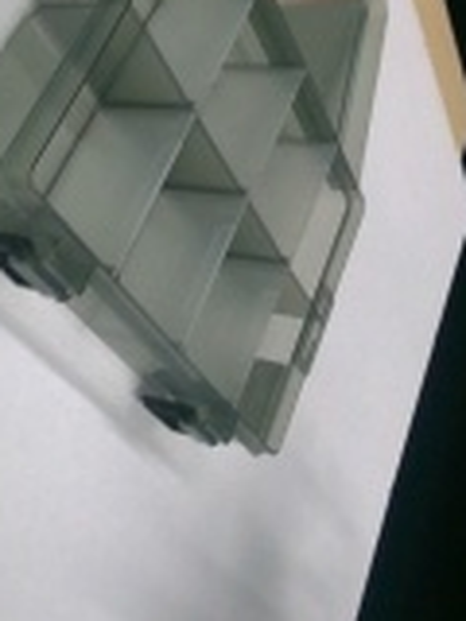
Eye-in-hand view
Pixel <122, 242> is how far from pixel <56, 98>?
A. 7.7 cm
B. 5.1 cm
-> B.
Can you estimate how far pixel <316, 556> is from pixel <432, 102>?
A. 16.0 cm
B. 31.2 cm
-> B.
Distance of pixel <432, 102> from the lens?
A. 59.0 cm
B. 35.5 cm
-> A.
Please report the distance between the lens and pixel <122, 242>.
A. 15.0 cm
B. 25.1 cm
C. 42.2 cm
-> B.
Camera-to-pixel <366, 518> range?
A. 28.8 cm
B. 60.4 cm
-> B.
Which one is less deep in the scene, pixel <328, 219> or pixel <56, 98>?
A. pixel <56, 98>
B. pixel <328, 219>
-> A.
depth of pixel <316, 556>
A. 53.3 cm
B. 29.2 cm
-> A.
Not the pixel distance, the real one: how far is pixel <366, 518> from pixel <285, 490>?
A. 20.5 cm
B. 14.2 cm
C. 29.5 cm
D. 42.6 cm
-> B.
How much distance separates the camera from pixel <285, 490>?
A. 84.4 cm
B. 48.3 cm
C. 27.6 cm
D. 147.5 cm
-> B.
